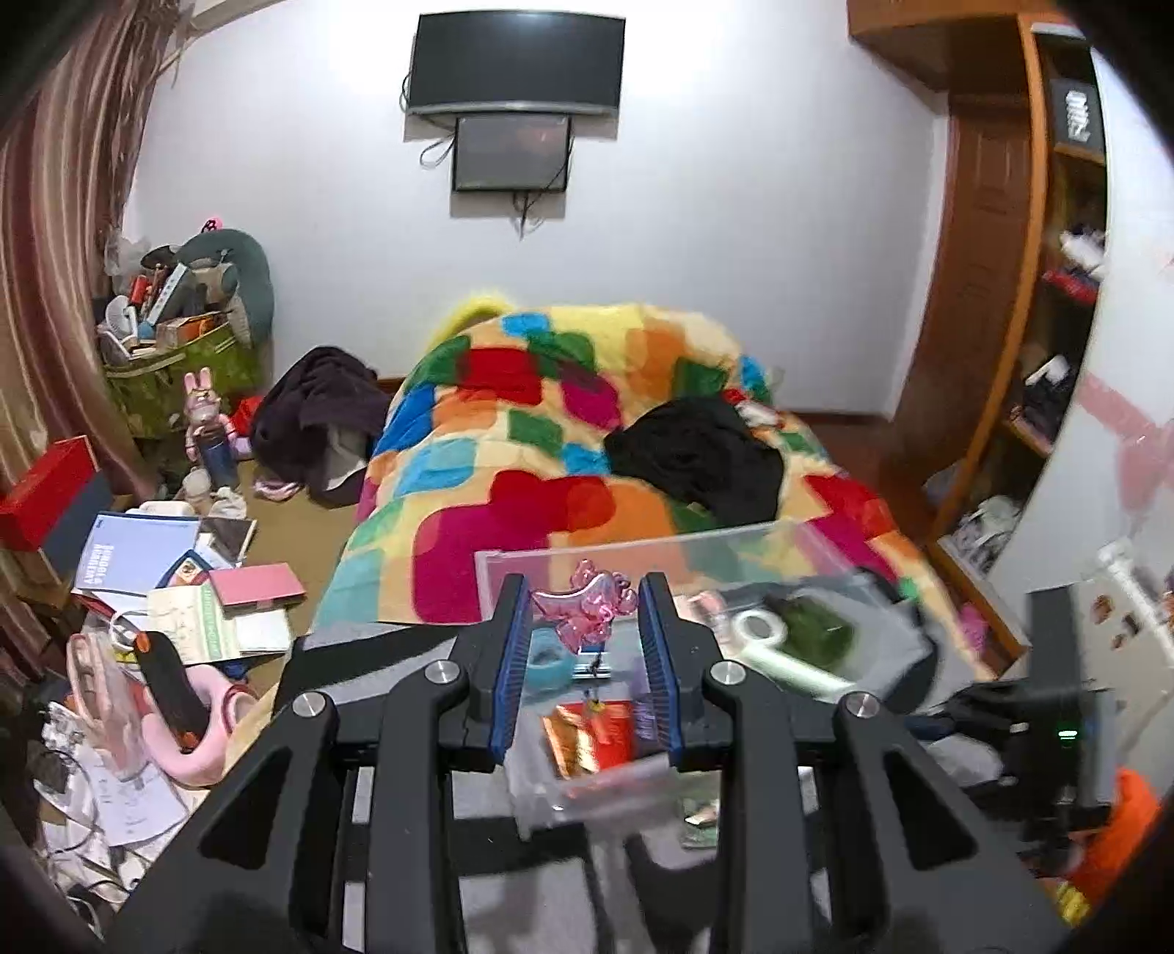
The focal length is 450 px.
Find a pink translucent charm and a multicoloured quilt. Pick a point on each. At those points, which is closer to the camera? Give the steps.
Pink translucent charm: pixel (580, 614), depth ≈ 12.3 cm
Multicoloured quilt: pixel (486, 455), depth ≈ 65.8 cm
Compare the depths: 12.3 < 65.8
Closer: pink translucent charm
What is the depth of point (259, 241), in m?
1.226
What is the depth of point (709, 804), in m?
0.201
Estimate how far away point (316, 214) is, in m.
1.249
